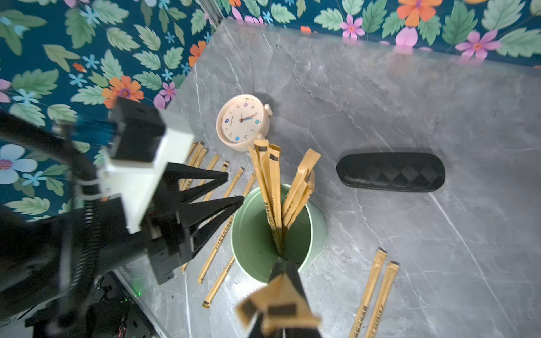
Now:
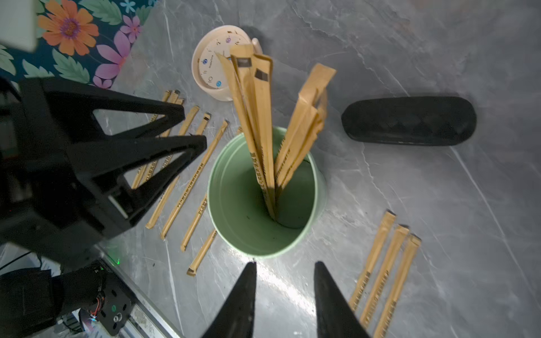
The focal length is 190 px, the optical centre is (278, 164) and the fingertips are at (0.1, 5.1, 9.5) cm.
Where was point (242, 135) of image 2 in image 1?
[258, 189]
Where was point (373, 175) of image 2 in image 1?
[366, 216]
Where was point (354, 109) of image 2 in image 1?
[346, 162]
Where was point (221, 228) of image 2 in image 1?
[240, 261]
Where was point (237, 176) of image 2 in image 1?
[252, 217]
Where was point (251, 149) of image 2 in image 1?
[264, 200]
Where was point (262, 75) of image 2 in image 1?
[274, 158]
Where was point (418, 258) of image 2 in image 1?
[409, 293]
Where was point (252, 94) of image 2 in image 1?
[267, 166]
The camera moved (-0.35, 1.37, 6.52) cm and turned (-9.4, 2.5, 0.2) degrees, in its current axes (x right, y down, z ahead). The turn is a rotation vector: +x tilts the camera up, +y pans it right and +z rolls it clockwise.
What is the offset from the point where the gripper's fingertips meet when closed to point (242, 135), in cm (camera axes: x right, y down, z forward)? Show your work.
Match in image 1: (258, 189)
Lens distortion: small, but non-square pixels can throw off triangulation
Estimated depth: about 17.5 cm
Right of the camera: about -3.4 cm
Down from the camera: about -2.5 cm
Offset = (right, down, depth) - fingertips = (-3.4, -2.5, 17.5) - (0.1, 5.1, 9.5) = (-3.5, -7.6, 8.0) cm
Is that point where the fingertips would close? no
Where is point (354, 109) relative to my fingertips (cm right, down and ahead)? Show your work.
Match in image 1: (346, 162)
Lens distortion: small, but non-square pixels can throw off triangulation
Estimated depth: about 27.5 cm
Right of the camera: about 10.9 cm
Down from the camera: about -7.3 cm
Offset = (right, down, depth) - fingertips = (10.9, -7.3, 27.5) - (0.1, 5.1, 9.5) = (10.8, -12.4, 18.0) cm
Is that point where the fingertips would close? no
